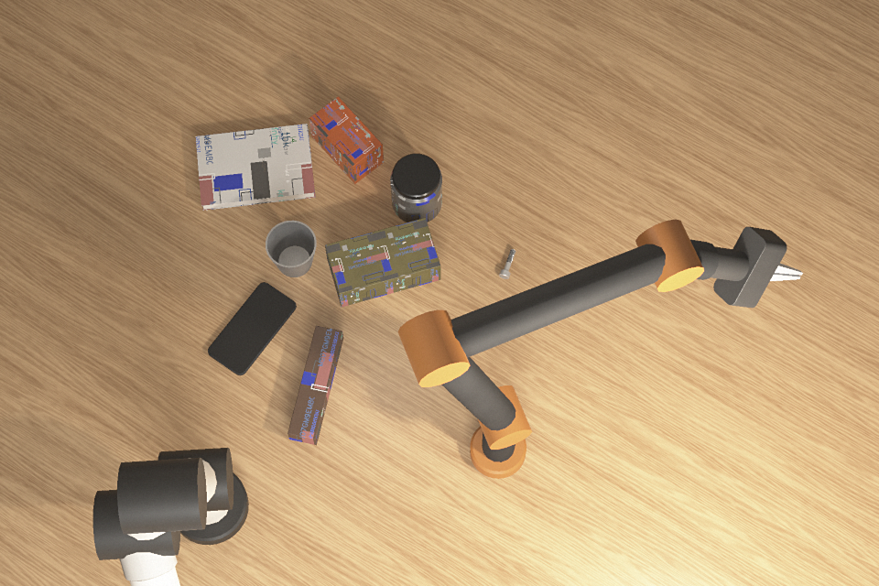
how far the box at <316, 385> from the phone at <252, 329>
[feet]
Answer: 0.5
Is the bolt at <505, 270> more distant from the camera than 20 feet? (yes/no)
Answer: no
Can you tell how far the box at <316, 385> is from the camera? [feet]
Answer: 9.1
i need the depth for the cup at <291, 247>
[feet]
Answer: 9.6
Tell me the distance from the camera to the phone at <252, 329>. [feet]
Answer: 9.4
